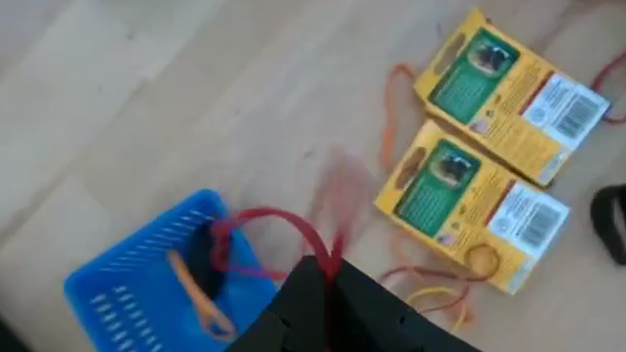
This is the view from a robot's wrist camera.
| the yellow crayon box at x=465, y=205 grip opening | 0.070m |
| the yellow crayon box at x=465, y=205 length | 0.111m |
